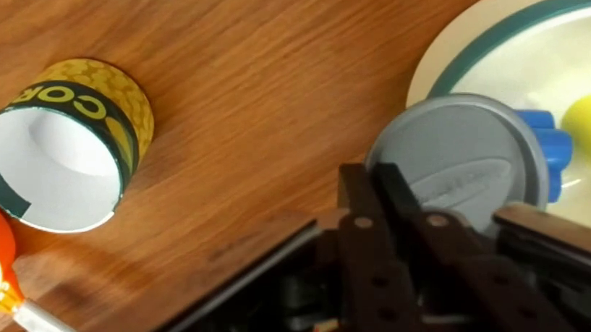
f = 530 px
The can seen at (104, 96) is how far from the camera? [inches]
About 9.2 in from the camera.
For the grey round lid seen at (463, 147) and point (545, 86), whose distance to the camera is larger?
It would be point (545, 86).
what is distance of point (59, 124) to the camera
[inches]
I'd estimate 10.4 in.
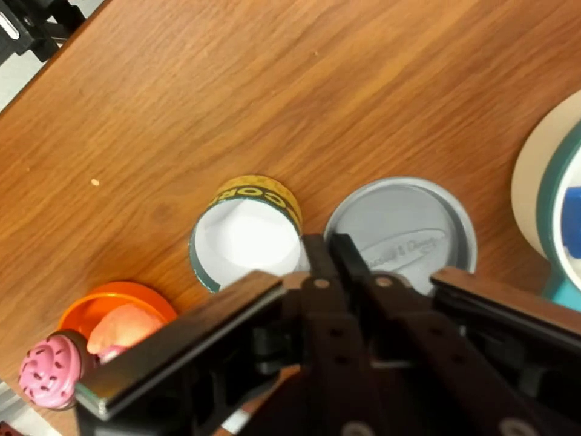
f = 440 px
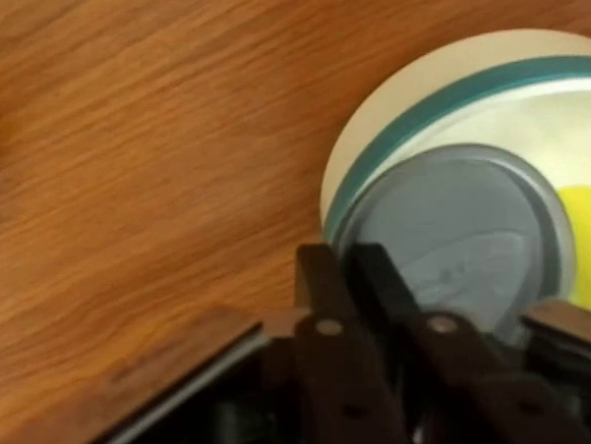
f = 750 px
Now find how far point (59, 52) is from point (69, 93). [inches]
I get 0.6 in.
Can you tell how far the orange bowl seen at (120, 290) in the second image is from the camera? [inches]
The depth is 11.6 in.
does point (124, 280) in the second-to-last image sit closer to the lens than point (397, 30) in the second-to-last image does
no
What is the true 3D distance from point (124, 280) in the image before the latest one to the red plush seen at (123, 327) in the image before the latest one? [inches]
Straight line: 1.9 in.
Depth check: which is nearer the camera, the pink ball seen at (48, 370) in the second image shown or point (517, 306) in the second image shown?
That would be point (517, 306) in the second image shown.
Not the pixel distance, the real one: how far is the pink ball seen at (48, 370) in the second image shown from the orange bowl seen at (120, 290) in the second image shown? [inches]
Around 2.5 in.
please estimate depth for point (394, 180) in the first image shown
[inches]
Its depth is about 5.9 in.
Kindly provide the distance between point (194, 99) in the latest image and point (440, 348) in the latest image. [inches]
I get 6.3 in.
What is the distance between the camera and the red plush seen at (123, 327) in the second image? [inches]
Roughly 10.9 in.
